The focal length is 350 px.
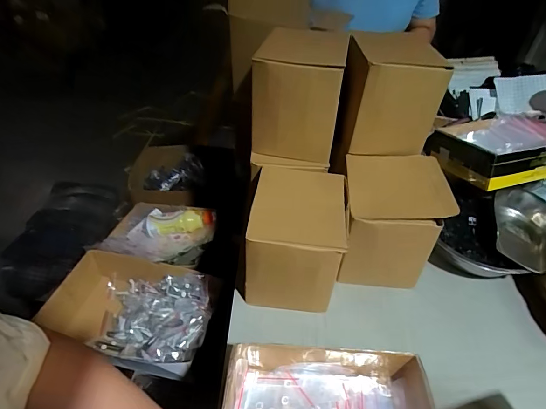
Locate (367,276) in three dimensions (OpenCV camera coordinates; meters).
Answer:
(0.163, 0.124, 0.600)

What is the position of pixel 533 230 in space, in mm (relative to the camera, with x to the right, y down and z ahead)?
(486, 48, 634)

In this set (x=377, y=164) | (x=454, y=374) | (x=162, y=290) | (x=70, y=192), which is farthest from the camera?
(x=70, y=192)

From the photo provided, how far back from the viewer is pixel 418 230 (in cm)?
51.9

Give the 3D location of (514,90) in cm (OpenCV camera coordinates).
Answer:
(76.7, -36.3, 108.2)

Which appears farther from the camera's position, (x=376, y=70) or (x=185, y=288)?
(x=185, y=288)

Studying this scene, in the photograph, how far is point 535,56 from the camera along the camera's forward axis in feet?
4.138

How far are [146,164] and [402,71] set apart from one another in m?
1.143

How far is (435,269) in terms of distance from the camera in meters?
0.653

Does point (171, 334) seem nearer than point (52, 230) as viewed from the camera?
Yes

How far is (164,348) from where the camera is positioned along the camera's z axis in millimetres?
766

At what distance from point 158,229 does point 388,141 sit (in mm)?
707

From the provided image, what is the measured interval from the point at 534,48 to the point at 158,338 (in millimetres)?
1575

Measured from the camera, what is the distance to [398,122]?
1.919 ft

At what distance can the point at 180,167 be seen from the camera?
140.1 centimetres

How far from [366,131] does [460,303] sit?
347 millimetres

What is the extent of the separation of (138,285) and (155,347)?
18.1 centimetres

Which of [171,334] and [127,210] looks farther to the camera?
[127,210]

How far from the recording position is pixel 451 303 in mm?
608

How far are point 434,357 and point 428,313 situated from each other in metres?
0.074

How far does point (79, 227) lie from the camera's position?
1028mm

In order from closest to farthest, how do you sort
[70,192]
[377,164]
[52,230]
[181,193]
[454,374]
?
[454,374], [377,164], [52,230], [70,192], [181,193]

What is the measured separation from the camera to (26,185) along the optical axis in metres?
2.083
